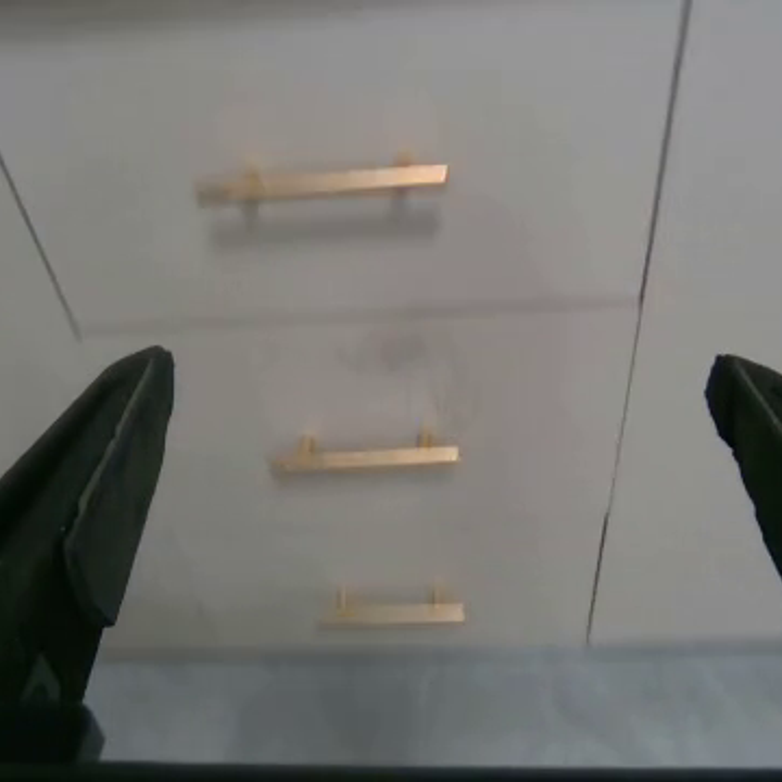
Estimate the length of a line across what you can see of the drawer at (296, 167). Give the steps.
Actual size ≈ 40.1 cm
Endpoints: (7, 167), (657, 167)
Apparent size = 657 - 7 = 650 px
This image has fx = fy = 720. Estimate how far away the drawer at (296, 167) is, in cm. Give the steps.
Depth = focal length * actual size / apparent size = 720 * 40.1 / 650 = 44.4 cm
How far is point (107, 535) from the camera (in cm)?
10.2
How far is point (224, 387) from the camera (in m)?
0.56
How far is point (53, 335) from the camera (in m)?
0.53
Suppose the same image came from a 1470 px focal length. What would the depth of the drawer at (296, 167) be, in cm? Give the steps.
Depth = focal length * actual size / apparent size = 1470 * 40.1 / 650 = 90.7 cm
